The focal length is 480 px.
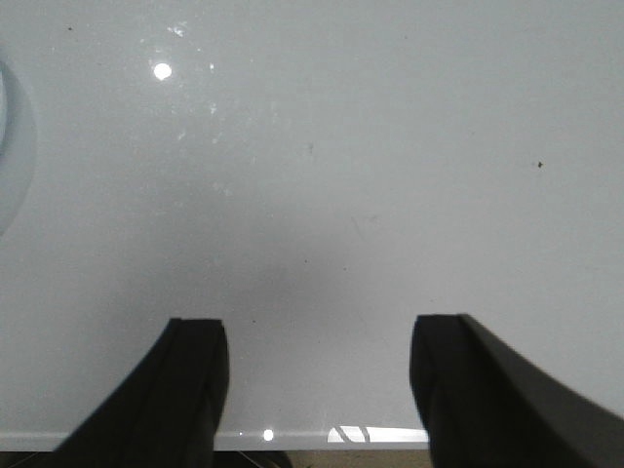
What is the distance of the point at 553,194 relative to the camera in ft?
1.034

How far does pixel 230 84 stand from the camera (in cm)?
32.6

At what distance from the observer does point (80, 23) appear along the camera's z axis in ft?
1.090

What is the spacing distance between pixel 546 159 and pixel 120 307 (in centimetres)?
28.8

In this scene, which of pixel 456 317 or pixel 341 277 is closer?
pixel 456 317

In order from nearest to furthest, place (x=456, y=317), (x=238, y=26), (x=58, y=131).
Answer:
(x=456, y=317)
(x=58, y=131)
(x=238, y=26)

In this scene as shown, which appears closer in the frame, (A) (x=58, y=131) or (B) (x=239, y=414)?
(B) (x=239, y=414)

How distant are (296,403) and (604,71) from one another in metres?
0.305

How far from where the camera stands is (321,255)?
302 mm

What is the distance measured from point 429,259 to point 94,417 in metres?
0.250

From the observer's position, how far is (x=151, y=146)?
1.030ft

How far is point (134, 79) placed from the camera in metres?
0.324

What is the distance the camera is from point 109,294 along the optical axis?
29.2 cm

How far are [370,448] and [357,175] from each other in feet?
0.541

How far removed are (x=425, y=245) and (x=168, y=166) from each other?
173 mm

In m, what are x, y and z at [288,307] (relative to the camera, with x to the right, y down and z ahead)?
(-0.013, 0.052, 0.294)

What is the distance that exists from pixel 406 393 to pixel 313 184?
0.458 ft

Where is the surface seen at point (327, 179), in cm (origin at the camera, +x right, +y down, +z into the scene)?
(1.2, -2.8, 31.3)

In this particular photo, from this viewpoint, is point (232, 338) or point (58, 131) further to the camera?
point (58, 131)

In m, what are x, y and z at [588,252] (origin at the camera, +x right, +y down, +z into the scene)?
(0.177, 0.019, 0.307)

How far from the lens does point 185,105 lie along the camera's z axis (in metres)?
0.321

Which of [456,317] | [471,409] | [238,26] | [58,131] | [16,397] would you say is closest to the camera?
[471,409]

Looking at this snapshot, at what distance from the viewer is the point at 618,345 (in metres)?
0.295
